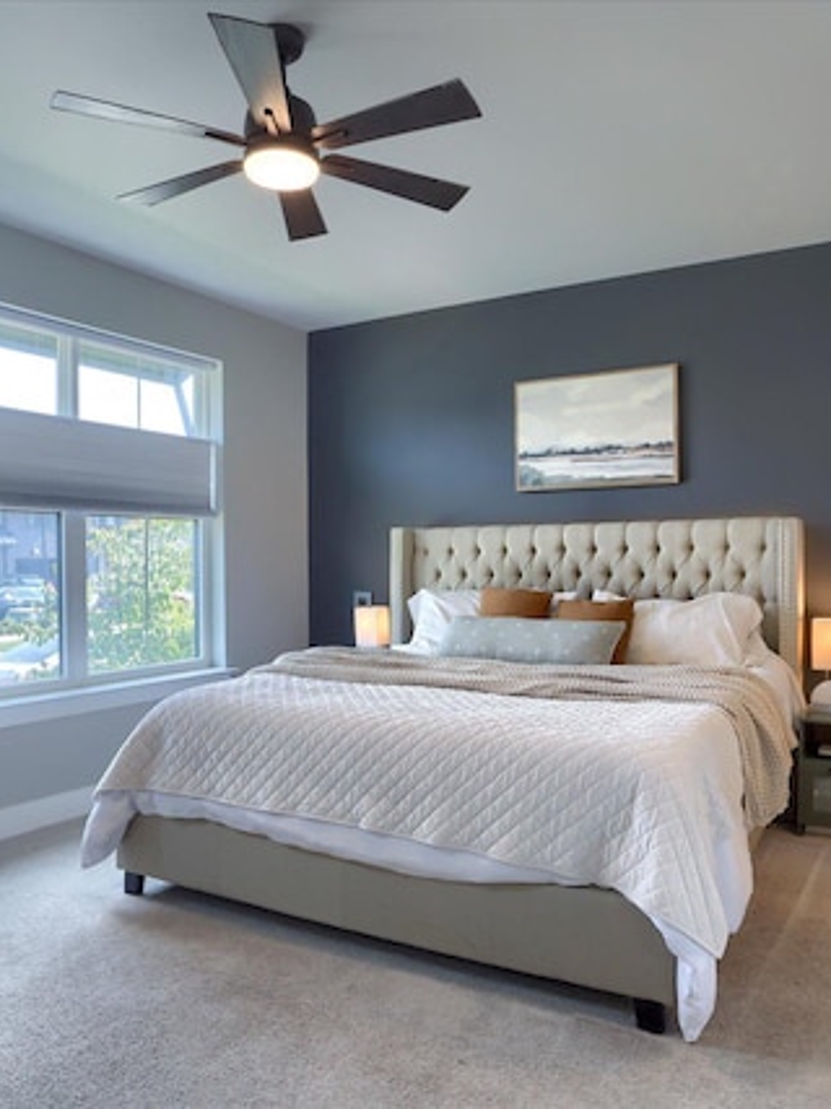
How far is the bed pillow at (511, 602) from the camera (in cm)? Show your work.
Opposite edges: (479, 601), (551, 604)
Real size ≈ 36.4 cm
Apparent size = √((551 - 479)² + (604 - 601)²) = 72 px
Focal length ≈ 840 px
Distance = focal length · real size / apparent size = 840 · 36.4 / 72 = 424.7 cm
